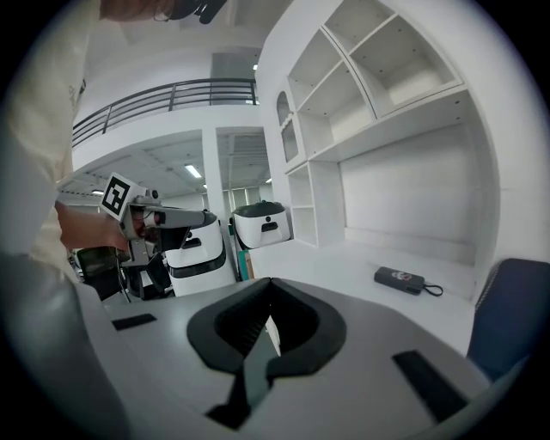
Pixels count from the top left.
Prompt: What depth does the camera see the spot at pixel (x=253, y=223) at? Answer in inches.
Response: 47.4 in

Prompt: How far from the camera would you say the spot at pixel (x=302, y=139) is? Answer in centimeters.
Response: 66.8 cm

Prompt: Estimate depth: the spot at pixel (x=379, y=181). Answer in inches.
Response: 21.2 in

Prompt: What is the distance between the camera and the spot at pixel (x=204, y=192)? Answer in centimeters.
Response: 469.9 cm

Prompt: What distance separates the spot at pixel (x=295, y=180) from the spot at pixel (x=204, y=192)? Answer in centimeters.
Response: 472.9 cm

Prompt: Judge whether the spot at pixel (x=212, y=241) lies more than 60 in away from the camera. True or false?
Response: false

